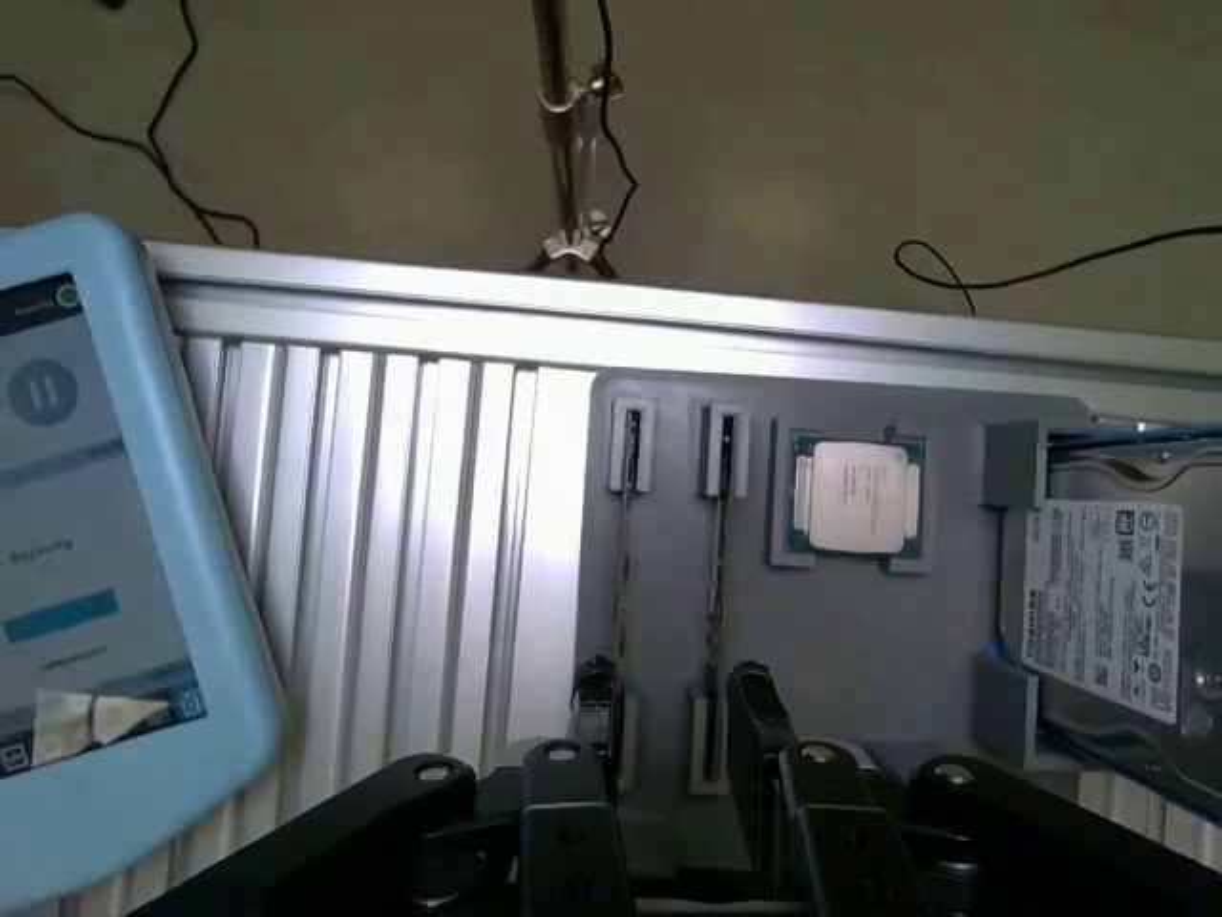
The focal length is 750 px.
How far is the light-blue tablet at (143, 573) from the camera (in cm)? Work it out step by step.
Actual size ≈ 21.6 cm
Opposite edges: (143, 247), (143, 856)
Size in the image = 856 - 247 = 609 px
Distance = focal length · actual size / size in the image = 750 · 21.6 / 609 = 26.6 cm
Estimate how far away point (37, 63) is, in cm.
110.4
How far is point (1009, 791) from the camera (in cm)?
9.6
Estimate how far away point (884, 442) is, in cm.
29.7
